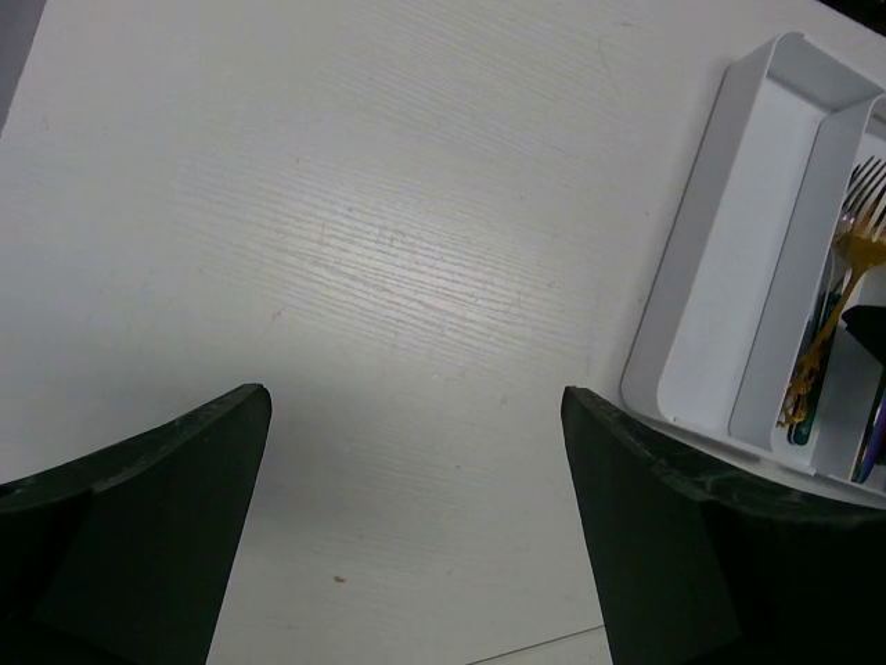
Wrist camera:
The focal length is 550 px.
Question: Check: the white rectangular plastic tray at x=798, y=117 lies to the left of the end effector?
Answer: No.

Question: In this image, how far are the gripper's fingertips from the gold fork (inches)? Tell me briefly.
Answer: Around 15.9 inches, I'd say.

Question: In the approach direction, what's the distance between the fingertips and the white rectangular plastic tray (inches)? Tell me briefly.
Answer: About 11.8 inches along the axis.

